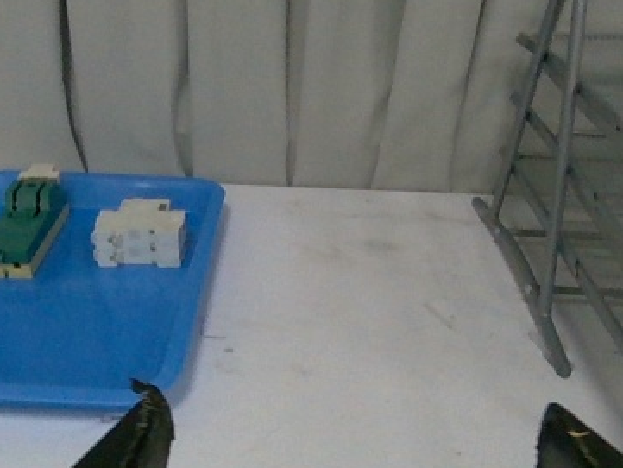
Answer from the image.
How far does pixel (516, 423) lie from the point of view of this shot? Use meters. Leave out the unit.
0.468
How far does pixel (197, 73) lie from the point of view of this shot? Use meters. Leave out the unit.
0.677
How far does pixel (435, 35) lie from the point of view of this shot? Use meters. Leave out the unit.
0.658
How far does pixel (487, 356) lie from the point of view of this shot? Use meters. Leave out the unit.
0.528
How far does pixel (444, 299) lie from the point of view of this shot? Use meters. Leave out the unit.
0.589
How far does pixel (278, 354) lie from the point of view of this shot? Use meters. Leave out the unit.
0.515
